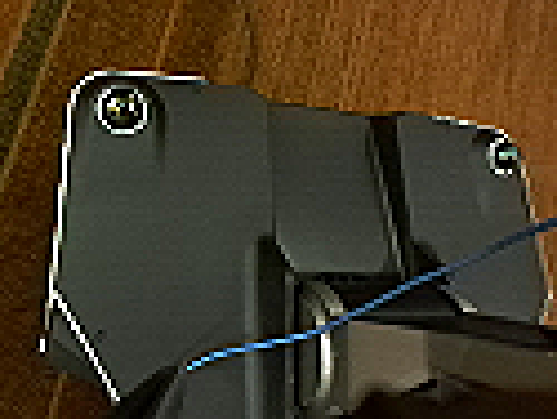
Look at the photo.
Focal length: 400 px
Prompt: What's the camera's distance to pixel column 282, row 332?
Response: 0.389m

Prompt: How far off is pixel column 505, row 278 from whoever took this picture?
Response: 0.595m

Prompt: how far away is pixel column 33, row 171 from the camera in this shot
Response: 0.630m

Prompt: How far back from the lens is pixel column 532, row 122?
Response: 1.097m

Prompt: Next, the distance between pixel column 33, row 171 and pixel column 532, row 122.
Response: 1.159m

